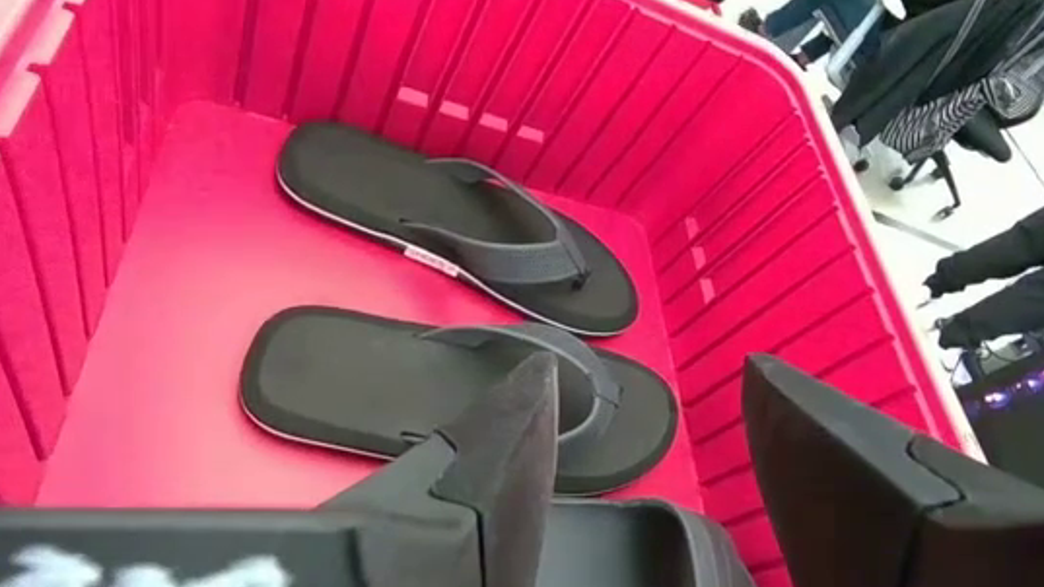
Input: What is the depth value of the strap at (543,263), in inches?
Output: 17.6 in
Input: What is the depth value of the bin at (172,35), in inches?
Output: 15.0 in
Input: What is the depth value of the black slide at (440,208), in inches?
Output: 18.5 in
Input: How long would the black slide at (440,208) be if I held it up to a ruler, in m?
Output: 0.290 m
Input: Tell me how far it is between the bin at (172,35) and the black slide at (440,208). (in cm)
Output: 19.5 cm
